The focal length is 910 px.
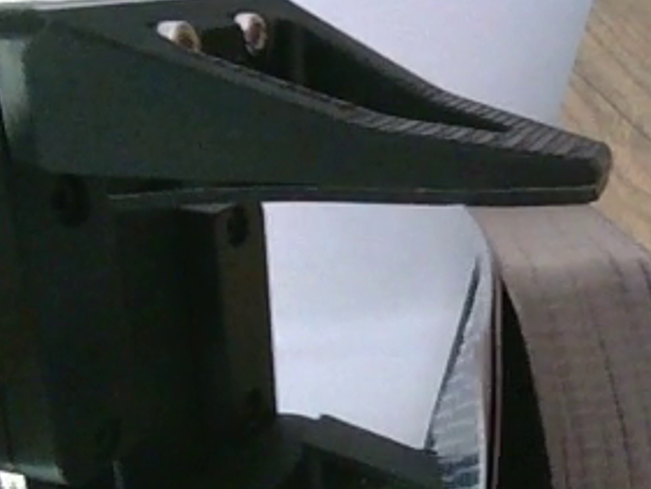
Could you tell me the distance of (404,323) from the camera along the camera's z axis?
67.4 cm

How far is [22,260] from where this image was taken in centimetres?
13.5

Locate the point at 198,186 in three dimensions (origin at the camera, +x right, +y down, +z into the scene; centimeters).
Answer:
(-1.7, -0.8, 12.7)

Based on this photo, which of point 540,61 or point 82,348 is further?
point 540,61

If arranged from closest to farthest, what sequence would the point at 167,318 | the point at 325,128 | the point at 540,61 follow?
the point at 325,128 → the point at 167,318 → the point at 540,61

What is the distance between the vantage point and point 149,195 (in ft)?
0.449

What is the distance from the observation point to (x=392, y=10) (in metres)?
0.541

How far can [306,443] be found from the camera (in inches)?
7.22

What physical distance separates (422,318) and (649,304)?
0.586 m

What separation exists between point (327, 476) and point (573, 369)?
0.097 m

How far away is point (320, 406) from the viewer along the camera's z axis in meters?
0.707

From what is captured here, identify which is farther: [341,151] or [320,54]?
[320,54]

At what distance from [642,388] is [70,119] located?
0.262 feet

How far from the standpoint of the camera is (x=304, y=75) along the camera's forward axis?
6.32 inches

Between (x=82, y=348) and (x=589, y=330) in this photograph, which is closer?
(x=589, y=330)

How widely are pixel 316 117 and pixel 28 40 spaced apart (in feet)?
0.120

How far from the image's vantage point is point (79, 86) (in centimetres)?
12.3

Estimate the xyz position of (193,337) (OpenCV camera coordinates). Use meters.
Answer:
(-0.024, 0.018, 0.173)

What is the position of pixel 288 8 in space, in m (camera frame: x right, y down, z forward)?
(-0.006, -0.041, 0.163)

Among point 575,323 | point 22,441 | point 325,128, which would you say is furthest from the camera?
point 22,441

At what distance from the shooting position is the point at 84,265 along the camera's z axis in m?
0.143
